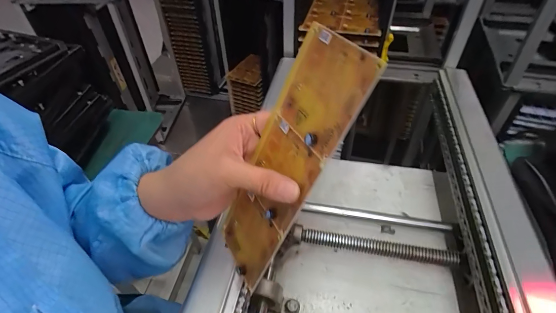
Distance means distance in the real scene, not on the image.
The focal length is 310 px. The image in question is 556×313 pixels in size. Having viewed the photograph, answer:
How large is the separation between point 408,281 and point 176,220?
0.31 m

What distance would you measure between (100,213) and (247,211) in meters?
0.12

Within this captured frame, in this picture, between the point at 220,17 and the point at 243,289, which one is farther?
the point at 220,17

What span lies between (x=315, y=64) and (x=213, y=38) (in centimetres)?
114.3

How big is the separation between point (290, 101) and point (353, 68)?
61 millimetres

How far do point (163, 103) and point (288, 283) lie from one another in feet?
3.82

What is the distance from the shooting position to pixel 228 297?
29.2 cm

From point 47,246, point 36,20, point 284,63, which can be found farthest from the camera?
point 36,20

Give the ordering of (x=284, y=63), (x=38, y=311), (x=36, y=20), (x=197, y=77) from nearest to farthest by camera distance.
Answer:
(x=38, y=311) → (x=284, y=63) → (x=36, y=20) → (x=197, y=77)

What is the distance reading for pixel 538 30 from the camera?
0.46 meters

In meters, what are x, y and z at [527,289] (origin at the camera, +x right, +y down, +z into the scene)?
(0.228, 0.122, 0.283)

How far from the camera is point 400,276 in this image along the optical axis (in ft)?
1.33

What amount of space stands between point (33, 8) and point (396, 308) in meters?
1.16

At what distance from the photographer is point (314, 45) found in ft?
0.72

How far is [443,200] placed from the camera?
0.48 metres

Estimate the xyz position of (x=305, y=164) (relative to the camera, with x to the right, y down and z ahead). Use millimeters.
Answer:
(20, 6, 221)

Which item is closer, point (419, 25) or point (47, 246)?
point (47, 246)

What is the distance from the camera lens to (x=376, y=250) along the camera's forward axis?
1.311ft

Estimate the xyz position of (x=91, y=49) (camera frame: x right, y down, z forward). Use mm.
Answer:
(-597, -341, 992)

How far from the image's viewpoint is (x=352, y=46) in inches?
7.37

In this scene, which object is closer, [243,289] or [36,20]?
[243,289]

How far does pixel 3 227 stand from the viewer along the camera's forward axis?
18.3 centimetres

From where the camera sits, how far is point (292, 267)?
0.41 meters
